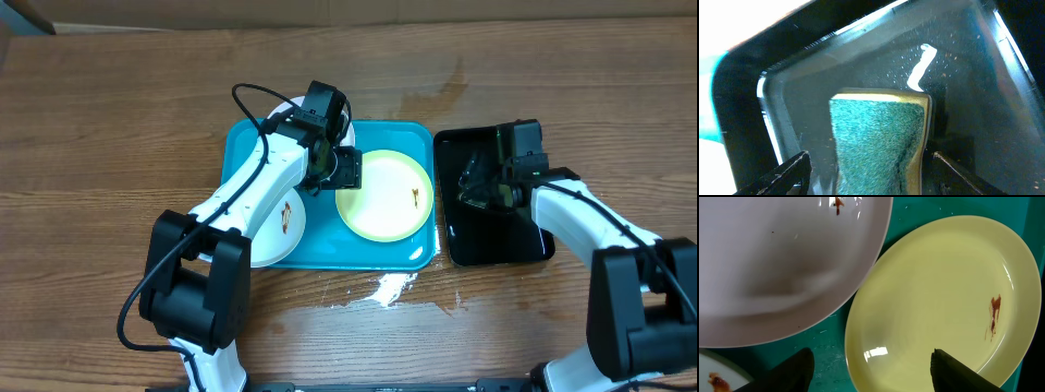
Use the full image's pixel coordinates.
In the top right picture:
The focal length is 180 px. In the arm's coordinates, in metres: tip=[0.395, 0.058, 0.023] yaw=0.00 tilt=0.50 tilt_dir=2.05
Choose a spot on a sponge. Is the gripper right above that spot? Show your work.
Sponge: at (877, 135)
Spot straight below the gripper: (871, 159)
Gap right in the image ~ 0.003 m
Gap up in the image ~ 0.014 m
Image right, in the arm's axes = (cos(yaw), sin(yaw)) = (cos(0.00), sin(0.00)) = (1.000, 0.000)
Image up, in the arm's axes = (-sin(yaw), cos(yaw)) = (0.000, 1.000)
Move = gap right * image right + gap up * image up = 0.003 * (1.000, 0.000) + 0.014 * (0.000, 1.000) = (0.003, 0.014) m
Goal = tip + move = (0.395, 0.058) + (0.003, 0.014) = (0.398, 0.072) m
Distance to move = sqrt(0.003**2 + 0.014**2) = 0.014 m
Lined up (within 0.02 m)? 0.014 < 0.02, so yes
